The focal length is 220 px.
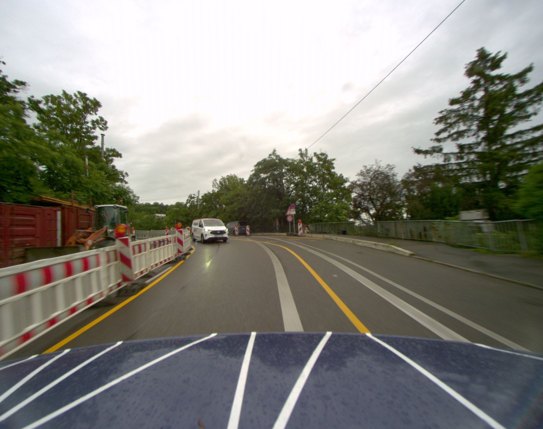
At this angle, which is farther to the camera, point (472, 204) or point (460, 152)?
point (460, 152)

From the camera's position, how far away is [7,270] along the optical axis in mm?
6644

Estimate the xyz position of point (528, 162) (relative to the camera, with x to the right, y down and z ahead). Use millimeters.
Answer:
(15342, -3101, 14813)

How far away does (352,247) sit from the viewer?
1184cm

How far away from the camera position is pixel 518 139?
52.0 ft

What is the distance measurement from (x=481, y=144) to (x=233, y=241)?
1914 centimetres

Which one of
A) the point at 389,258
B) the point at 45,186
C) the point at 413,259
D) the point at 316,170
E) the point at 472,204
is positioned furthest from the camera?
the point at 316,170

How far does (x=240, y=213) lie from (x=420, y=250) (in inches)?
1082

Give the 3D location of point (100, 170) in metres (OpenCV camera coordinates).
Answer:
(-13.30, -3.39, 16.39)

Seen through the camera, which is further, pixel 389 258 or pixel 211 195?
pixel 211 195

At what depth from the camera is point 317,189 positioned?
1035 inches

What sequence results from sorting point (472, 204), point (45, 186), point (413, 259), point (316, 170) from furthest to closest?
point (316, 170) → point (472, 204) → point (45, 186) → point (413, 259)

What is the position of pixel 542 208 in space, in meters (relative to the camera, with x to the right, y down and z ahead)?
(7.04, -0.15, 6.44)

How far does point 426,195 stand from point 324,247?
6933 mm

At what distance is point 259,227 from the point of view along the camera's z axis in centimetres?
3449

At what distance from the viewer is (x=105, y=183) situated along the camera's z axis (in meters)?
14.8

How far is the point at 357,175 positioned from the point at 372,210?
259cm

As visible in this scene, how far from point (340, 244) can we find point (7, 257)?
46.1ft

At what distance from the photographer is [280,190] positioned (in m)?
29.2

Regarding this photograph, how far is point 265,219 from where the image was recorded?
3299cm

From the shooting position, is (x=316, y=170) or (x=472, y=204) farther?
(x=316, y=170)

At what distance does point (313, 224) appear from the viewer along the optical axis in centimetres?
2548

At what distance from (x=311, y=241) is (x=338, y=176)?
1310 cm
